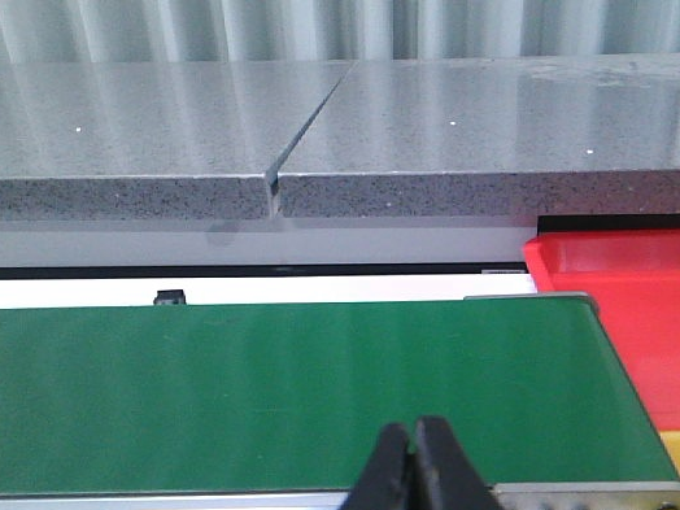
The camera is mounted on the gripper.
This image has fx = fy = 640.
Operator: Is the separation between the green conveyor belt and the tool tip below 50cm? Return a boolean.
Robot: true
